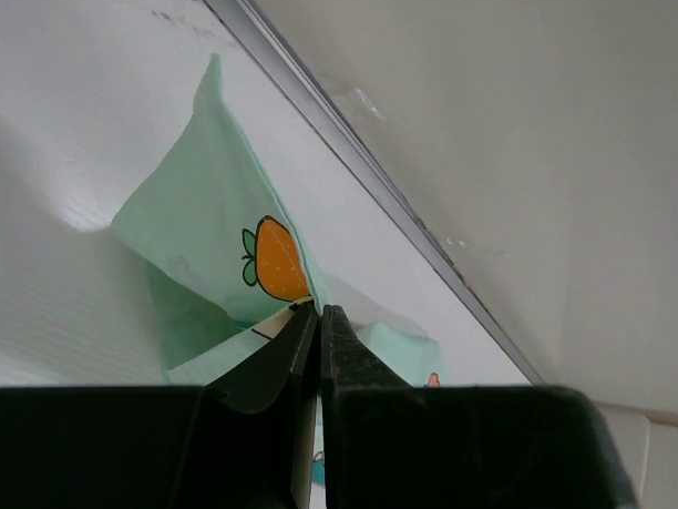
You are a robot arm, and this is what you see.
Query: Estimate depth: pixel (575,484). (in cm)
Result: Close to 2.9 cm.
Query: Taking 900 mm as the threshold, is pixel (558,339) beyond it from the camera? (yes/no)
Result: no
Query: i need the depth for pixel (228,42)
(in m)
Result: Depth: 0.319 m.
